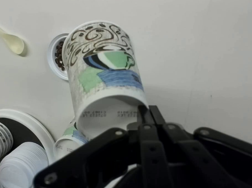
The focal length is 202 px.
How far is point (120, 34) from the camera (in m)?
0.215
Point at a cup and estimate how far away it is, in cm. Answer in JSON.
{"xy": [102, 57], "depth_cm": 17.7}
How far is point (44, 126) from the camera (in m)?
0.487
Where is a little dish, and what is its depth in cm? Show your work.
Position in the image: (52, 54)
Endpoints: (57, 35), (57, 76)
Apparent size = 76 - 35 = 41 px
True size ≈ 8.2 cm
Distance from the camera = focal length * true size / apparent size = 202 * 8.2 / 41 = 40.4 cm
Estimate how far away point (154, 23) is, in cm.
36.5
